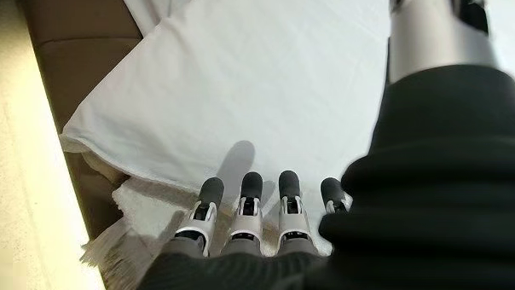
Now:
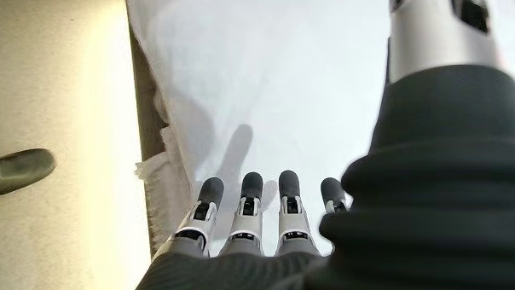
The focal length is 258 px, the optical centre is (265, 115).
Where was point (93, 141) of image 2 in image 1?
[17, 229]
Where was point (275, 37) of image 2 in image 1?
[244, 38]
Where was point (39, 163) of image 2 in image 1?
out of view
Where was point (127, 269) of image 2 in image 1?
out of view
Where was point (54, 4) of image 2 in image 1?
out of view
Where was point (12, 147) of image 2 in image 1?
out of view
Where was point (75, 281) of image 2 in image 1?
out of view
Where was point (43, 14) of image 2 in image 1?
out of view
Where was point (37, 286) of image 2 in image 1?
out of view
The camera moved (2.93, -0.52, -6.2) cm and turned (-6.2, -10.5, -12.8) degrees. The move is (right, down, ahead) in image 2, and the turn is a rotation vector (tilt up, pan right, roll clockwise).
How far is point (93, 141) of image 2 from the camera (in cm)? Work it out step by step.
Match in image 1: (17, 229)
Lens distortion: small
Without the rotation = (17, 229) rotated by (6.2, 10.5, 12.8) degrees = (88, 141)
Parallax in x = 88 - 93 = -5 px, too small to triangulate
Depth ~ 53.3 cm
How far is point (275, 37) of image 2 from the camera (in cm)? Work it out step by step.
Match in image 1: (244, 38)
Lens distortion: small
Without the rotation = (244, 38) rotated by (6.2, 10.5, 12.8) degrees = (313, 8)
Parallax in x = 313 - 275 = 38 px
Pixels from centre = 313 - 265 = 48 px
Depth = (focal length * move right - pixels from centre * move ahead) / parallax = (258 * 2.93 - 48 * (-6.2)) / 38 = (755.94 - (-297.6)) / 38 = 1053.54 / 38 = 27.7 cm
